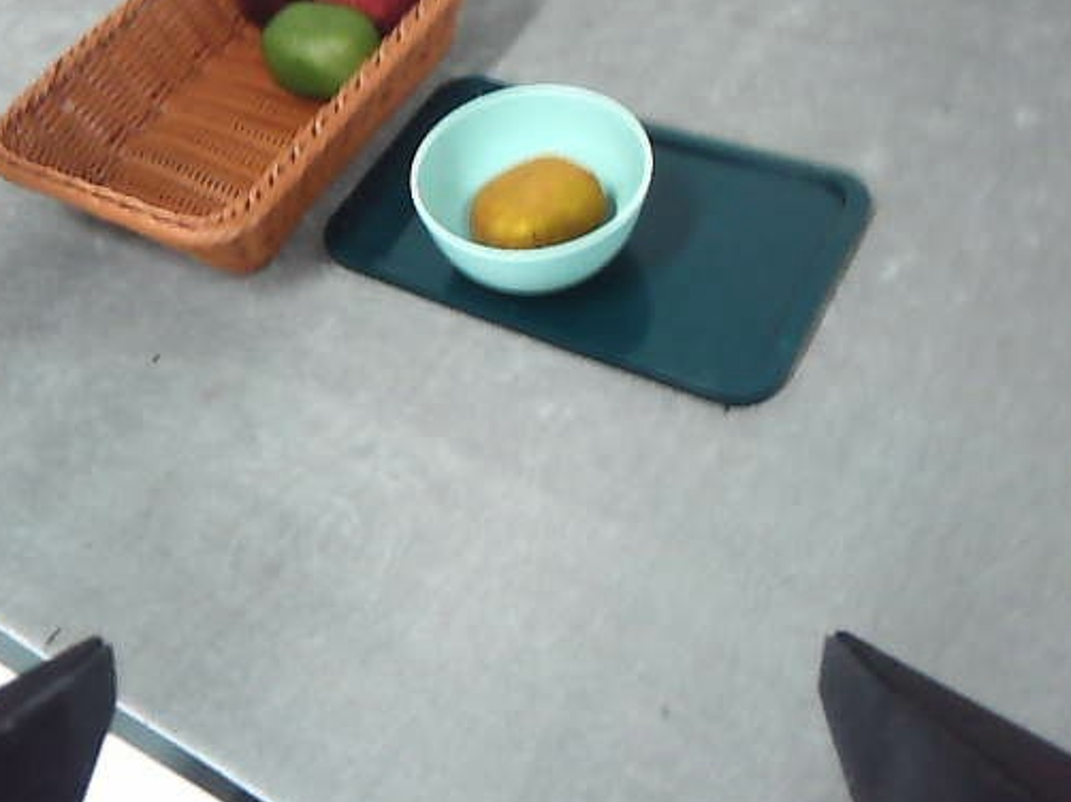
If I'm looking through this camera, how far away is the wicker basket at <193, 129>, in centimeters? The depth is 60.8 centimeters.
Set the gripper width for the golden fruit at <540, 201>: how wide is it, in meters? Maybe 0.070 meters.
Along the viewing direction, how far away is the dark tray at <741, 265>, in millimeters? I'd say 497 millimeters.
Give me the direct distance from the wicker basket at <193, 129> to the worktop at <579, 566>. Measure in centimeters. The distance is about 38.2 centimeters.
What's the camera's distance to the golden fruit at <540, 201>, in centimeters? Somewhere near 47.4 centimeters.
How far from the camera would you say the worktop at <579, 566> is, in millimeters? I'd estimate 425 millimeters.
